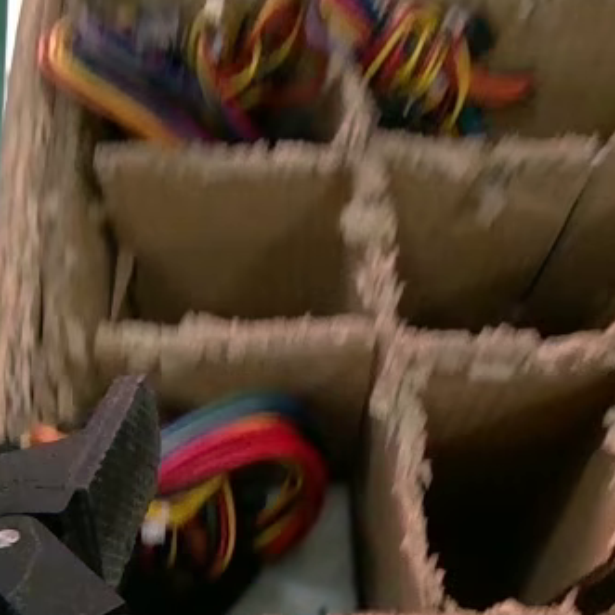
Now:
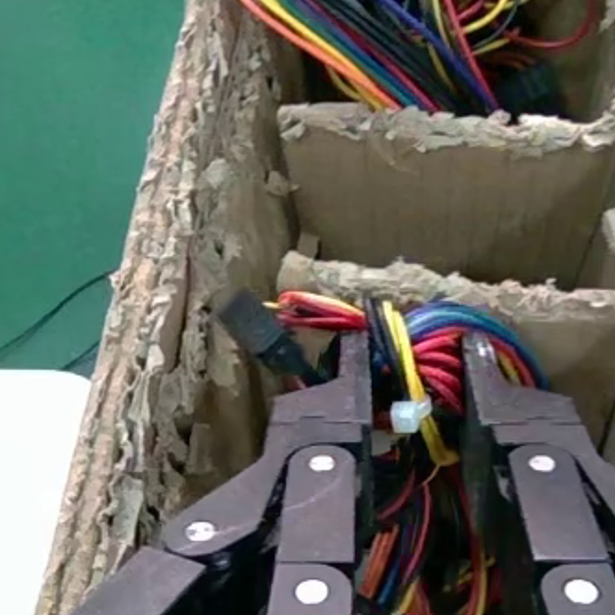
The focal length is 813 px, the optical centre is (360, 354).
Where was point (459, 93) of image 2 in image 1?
[230, 131]
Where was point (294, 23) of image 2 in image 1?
[97, 96]
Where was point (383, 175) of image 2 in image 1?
[180, 196]
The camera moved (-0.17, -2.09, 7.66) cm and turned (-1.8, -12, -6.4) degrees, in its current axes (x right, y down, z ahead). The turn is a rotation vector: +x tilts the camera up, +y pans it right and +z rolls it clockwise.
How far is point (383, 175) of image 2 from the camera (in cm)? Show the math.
In image 1: (180, 196)
Lens distortion: small
Corrected for the turn = (180, 196) rotated by (1.8, 12, 6.4) degrees = (372, 164)
Disparity in x = 372 − 383 = -11 px
Pixels from centre = 372 − 360 = 12 px
Depth = (focal length × move right − pixels from centre × move ahead) ÷ disparity = (813 × (-0.17) − 12 × 7.66) ÷ (-11) = (-138.21 − 91.92) ÷ (-11) = -230.13 ÷ (-11) = 20.9 cm
